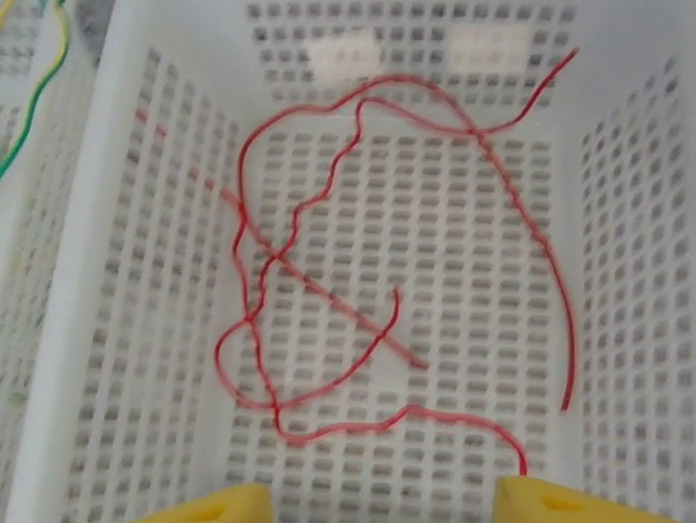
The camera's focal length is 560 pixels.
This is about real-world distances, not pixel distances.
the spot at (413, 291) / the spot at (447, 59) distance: 126 millimeters
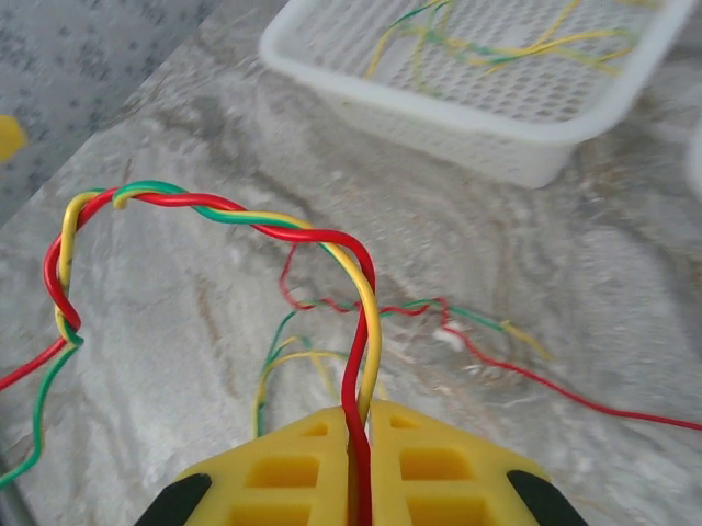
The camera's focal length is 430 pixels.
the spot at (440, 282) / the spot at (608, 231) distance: 117 millimeters
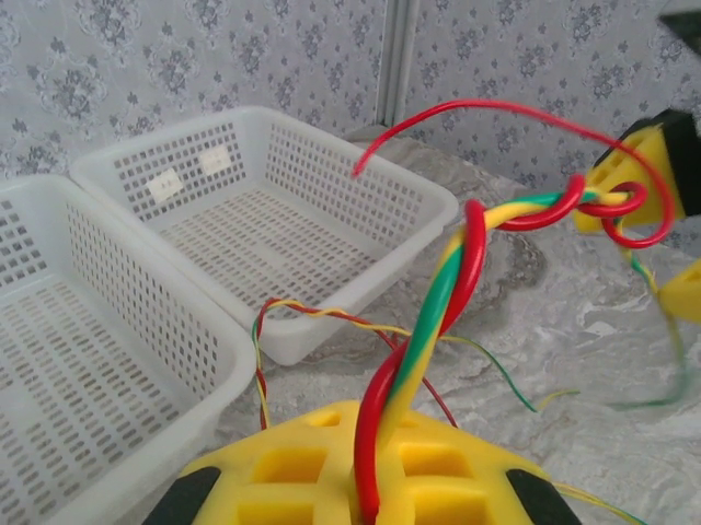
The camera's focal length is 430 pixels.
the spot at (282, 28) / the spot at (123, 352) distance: 474 millimeters
